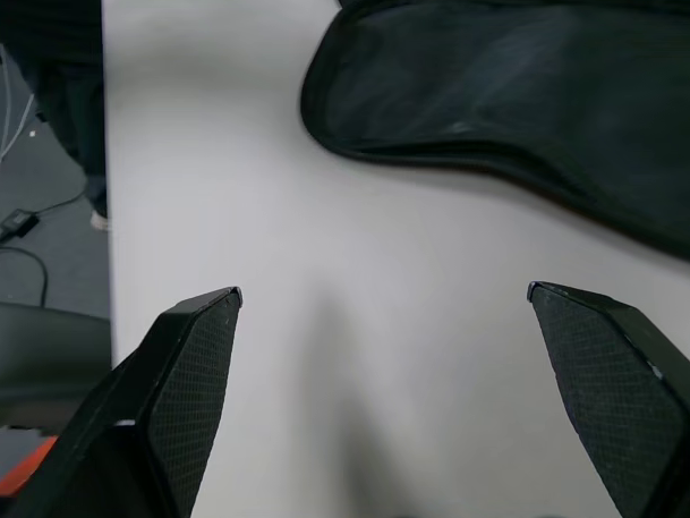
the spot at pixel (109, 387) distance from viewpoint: 0.062 m
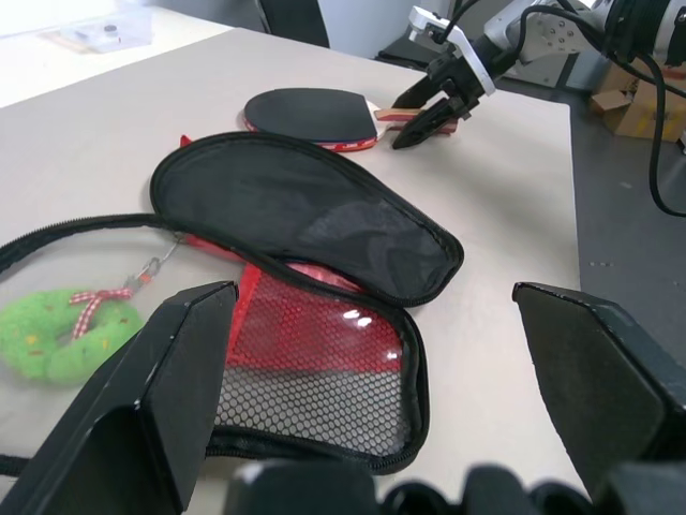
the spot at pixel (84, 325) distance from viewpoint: 0.241 m
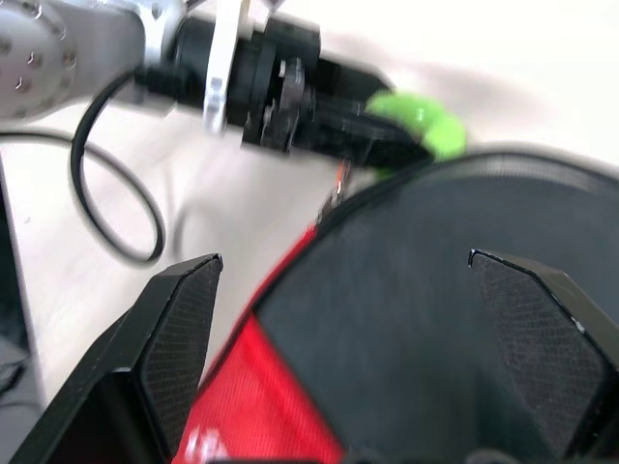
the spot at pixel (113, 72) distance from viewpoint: 0.195 m
